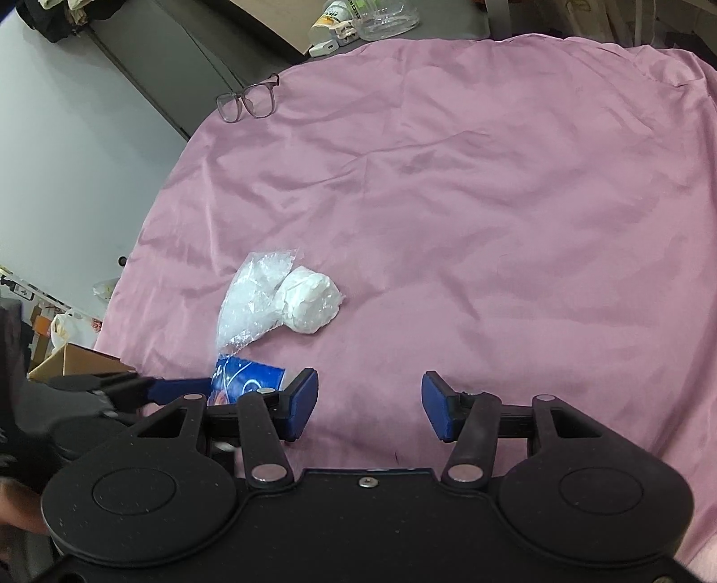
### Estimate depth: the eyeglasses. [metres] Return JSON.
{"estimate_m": 0.402}

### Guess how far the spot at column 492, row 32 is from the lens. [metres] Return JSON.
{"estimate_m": 0.422}

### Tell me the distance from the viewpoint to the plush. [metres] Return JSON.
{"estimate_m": null}

